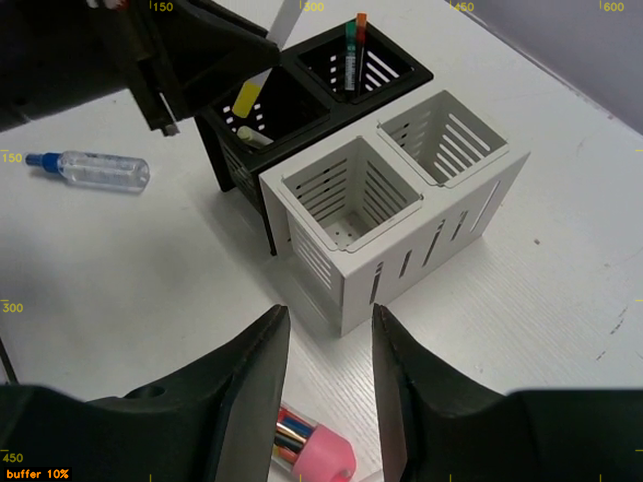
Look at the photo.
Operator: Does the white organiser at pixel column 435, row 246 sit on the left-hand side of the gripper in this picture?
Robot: no
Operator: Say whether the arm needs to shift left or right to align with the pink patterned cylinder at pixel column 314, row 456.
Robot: Should be left.
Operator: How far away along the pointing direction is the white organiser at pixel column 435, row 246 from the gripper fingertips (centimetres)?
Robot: 16.7 cm forward.
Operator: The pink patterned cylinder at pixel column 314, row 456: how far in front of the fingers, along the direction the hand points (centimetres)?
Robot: Around 0.9 cm to go.
